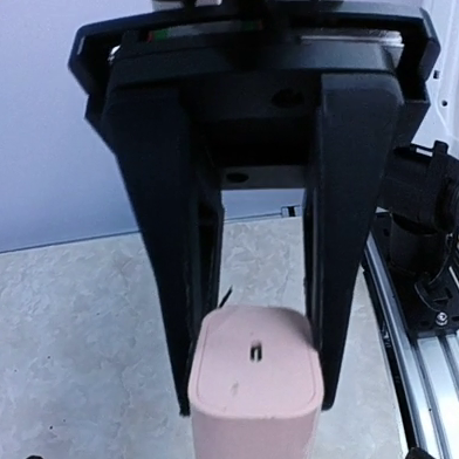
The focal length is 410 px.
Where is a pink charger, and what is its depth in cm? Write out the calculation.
Pixel: (255, 382)
Opposite edges: (192, 417), (317, 417)
Size in pixels = 317 - 192 = 125 px
Actual size ≈ 2.4 cm
Distance = focal length · actual size / size in pixels = 410 · 2.4 / 125 = 7.9 cm
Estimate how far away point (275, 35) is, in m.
0.09
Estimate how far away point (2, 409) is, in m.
0.38
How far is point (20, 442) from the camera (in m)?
0.35
